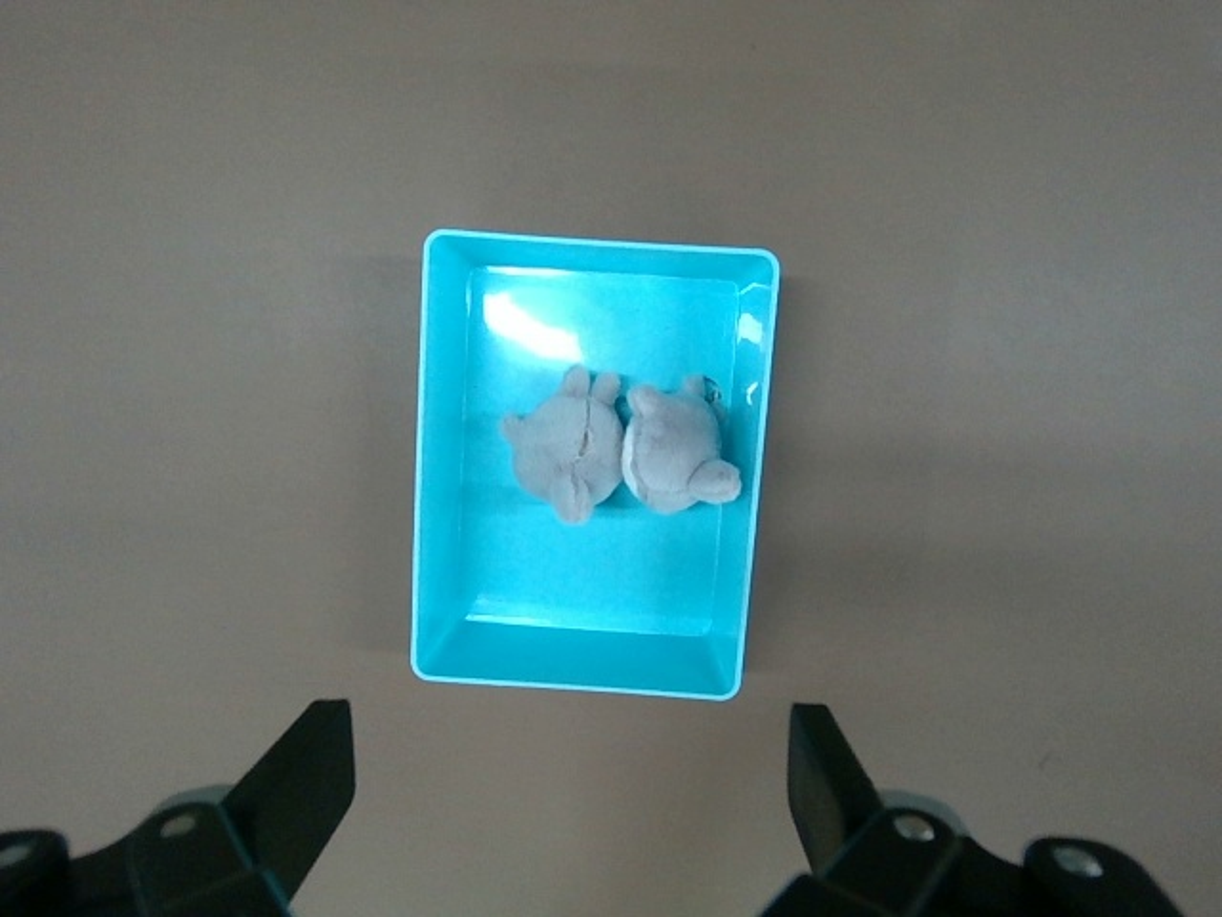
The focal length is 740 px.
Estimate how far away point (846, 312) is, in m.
0.60
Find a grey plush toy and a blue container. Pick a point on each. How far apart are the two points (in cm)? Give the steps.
Grey plush toy: pixel (566, 444), depth ≈ 54.8 cm
Blue container: pixel (625, 600), depth ≈ 63.7 cm
Offset in the image plane ≈ 13.9 cm
Depth offset = 63.7 − 54.8 = 8.9 cm
Distance = √(offset in the image plane² + depth offset²) = √(13.9² + 8.9²) = 16.5 cm
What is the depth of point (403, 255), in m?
0.60
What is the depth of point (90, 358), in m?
0.61
